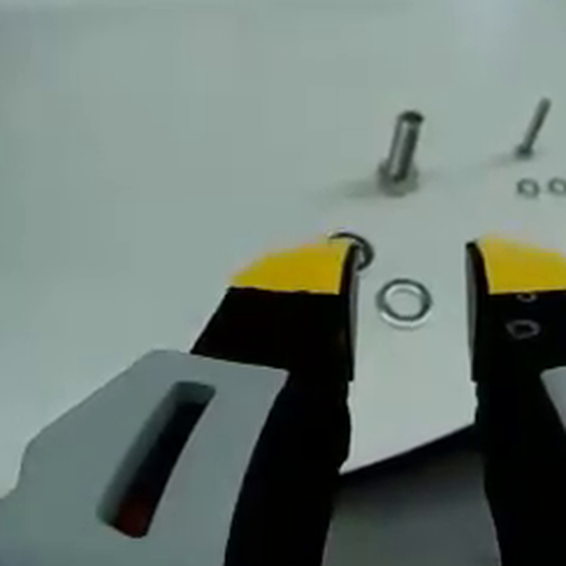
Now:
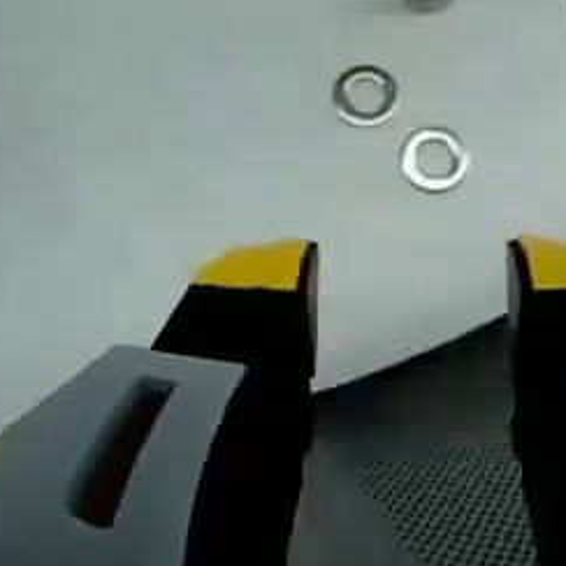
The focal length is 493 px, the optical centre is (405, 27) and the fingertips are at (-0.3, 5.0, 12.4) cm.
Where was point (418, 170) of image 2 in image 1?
[391, 312]
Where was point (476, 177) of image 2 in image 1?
[442, 318]
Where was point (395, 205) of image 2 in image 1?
[373, 337]
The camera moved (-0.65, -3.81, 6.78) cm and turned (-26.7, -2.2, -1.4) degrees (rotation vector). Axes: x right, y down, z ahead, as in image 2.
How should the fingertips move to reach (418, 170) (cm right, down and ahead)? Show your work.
Match in image 1: (391, 312)
Lens distortion: too large to triangulate
Depth by eye ~ 25.1 cm
Right of the camera ~ 0.7 cm
Down from the camera ~ 7.5 cm
Offset = (right, down, depth) - fingertips = (0.7, 7.5, 25.1) - (-0.3, 5.0, 12.4) = (1.0, 2.5, 12.7) cm
Would closing now pinch that exact spot? no
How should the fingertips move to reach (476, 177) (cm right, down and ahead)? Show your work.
Match in image 1: (442, 318)
Lens distortion: too large to triangulate
Depth by eye ~ 25.4 cm
Right of the camera ~ 3.8 cm
Down from the camera ~ 8.1 cm
Offset = (right, down, depth) - fingertips = (3.8, 8.1, 25.4) - (-0.3, 5.0, 12.4) = (4.1, 3.1, 13.0) cm
Would closing now pinch that exact spot? no
